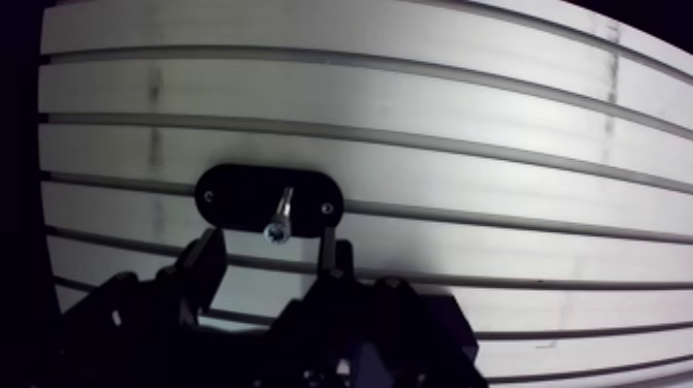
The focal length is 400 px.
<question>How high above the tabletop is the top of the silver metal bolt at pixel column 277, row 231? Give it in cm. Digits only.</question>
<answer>5.4</answer>
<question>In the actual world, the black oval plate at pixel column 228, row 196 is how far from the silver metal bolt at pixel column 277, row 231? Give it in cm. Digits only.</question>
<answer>5.6</answer>
